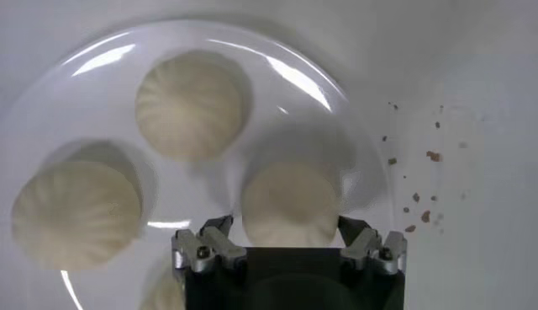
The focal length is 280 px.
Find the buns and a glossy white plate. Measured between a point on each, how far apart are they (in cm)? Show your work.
Buns: at (193, 104), depth: about 20.8 cm
Glossy white plate: at (302, 77), depth: about 22.3 cm
Offset in the image plane: about 8.7 cm
Depth offset = 22.3 - 20.8 = 1.5 cm
Total distance = sqrt(offset in the image plane^2 + depth offset^2) = sqrt(8.7^2 + 1.5^2) = 8.8 cm
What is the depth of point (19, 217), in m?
0.20
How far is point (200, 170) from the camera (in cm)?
23.4
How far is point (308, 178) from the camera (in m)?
0.23
